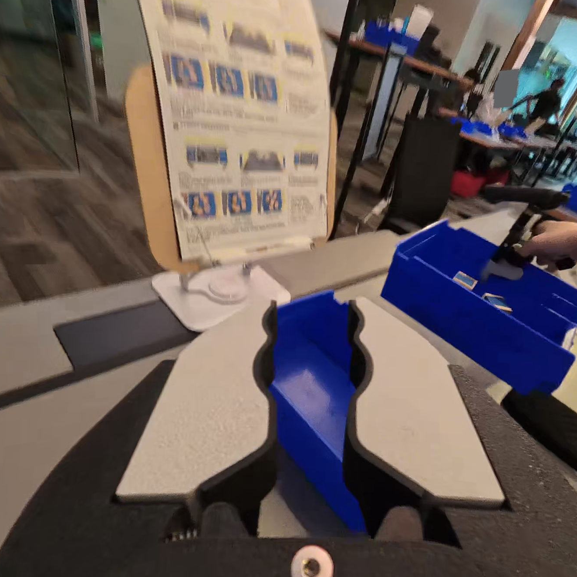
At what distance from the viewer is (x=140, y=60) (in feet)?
13.399

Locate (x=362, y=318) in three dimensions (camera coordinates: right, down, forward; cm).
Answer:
(2.5, 1.0, 11.2)

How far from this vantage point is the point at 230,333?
0.106 m

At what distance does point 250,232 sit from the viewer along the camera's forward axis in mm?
547

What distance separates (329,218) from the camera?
0.658 metres

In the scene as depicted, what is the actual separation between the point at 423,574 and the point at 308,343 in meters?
0.576

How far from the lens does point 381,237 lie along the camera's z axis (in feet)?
3.580

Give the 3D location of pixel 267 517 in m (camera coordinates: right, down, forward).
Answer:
(-0.021, 0.255, 0.368)

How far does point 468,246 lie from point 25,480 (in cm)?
73.2

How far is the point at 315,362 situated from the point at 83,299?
1.266 feet

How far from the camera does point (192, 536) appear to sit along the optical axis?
0.063 meters

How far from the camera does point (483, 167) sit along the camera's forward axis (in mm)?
4808

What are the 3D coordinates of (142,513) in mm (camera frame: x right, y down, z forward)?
(-24, 38, 58)

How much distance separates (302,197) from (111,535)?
1.901ft

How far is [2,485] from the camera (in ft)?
1.157

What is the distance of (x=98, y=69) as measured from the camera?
4.503 m
